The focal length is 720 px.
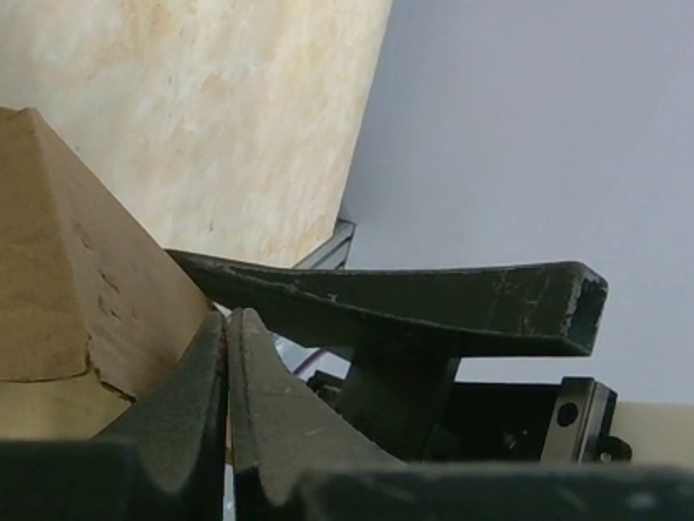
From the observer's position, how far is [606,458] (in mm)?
178

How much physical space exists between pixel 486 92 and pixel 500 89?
1.2 centimetres

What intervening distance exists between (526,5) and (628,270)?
254mm

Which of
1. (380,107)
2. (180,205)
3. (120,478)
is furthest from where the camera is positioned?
(380,107)

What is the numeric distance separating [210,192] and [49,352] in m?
0.329

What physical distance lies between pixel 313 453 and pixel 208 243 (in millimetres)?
371

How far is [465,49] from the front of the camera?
2.220 ft

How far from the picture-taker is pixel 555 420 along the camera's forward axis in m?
0.186

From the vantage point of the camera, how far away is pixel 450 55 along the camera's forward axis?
68.2 centimetres

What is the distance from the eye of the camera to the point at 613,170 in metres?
0.674

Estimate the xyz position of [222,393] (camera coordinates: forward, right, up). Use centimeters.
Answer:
(10.2, -1.8, -1.9)

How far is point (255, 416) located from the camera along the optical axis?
0.090 meters

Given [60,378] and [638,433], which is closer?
[60,378]

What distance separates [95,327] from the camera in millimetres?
95

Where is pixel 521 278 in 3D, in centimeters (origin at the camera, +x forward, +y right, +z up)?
(18.7, 4.2, -0.4)

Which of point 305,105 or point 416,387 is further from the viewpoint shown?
point 305,105

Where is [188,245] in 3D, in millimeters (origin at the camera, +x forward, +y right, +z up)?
(413, -93, 9)

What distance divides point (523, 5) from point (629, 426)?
1.752 feet

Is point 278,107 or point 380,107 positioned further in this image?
point 380,107

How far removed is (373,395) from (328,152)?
413mm

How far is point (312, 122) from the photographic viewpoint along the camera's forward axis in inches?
21.51

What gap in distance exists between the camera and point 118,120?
0.299 metres

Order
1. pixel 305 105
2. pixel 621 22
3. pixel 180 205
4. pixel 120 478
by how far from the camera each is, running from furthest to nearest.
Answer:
pixel 621 22
pixel 305 105
pixel 180 205
pixel 120 478
